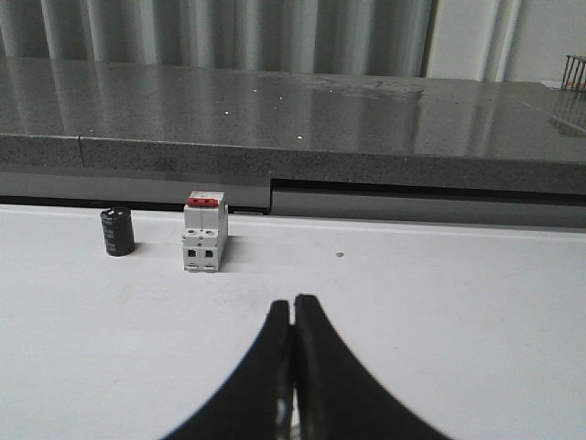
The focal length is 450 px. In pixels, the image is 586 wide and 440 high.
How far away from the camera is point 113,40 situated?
110.6cm

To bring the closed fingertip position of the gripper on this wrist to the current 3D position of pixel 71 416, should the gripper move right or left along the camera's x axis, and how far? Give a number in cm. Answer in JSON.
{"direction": "left", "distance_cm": 14.9}

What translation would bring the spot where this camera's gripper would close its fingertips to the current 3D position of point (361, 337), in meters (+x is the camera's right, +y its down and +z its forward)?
(0.058, 0.078, 0.272)

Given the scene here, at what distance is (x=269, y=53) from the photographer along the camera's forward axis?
1115 millimetres

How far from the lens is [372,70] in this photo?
1115mm

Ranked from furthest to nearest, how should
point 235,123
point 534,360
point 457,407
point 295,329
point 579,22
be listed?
point 579,22 > point 235,123 > point 534,360 > point 457,407 > point 295,329

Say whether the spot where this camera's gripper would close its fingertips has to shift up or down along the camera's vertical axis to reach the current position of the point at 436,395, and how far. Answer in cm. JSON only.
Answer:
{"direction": "down", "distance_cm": 10.5}

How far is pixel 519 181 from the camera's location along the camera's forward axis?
0.548m

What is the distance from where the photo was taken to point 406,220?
59.7cm

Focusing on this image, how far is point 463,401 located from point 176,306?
0.251 meters

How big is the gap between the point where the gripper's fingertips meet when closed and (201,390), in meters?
0.245

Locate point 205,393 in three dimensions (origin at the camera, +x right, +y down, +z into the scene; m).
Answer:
(-0.061, 0.133, 0.328)

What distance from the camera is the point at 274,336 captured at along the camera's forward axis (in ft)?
0.300

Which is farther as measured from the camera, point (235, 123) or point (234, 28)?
point (234, 28)

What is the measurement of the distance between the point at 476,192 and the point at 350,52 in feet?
2.088

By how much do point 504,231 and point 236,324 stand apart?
1.246 ft

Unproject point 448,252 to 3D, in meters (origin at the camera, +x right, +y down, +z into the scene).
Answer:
(0.184, 0.050, 0.526)

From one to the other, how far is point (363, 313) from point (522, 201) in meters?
0.303

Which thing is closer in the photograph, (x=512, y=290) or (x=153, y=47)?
(x=512, y=290)

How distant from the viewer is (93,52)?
1.110 meters

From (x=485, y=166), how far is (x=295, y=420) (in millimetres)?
514

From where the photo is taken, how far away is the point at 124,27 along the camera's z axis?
1101 millimetres

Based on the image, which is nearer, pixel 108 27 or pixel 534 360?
pixel 534 360

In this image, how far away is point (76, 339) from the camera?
37.1cm

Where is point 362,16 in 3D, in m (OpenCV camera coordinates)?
(0.167, -0.445, 1.051)

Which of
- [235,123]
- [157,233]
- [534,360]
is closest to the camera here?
[534,360]

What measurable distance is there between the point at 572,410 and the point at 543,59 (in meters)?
1.018
